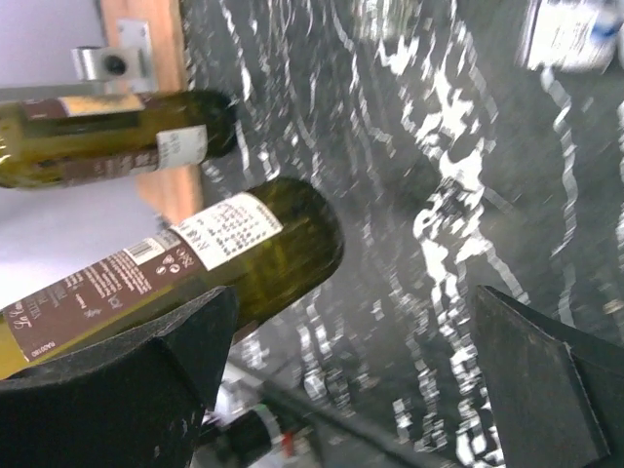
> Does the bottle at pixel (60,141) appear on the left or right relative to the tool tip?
left
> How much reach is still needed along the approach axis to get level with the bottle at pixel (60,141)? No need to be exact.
approximately 0.19 metres
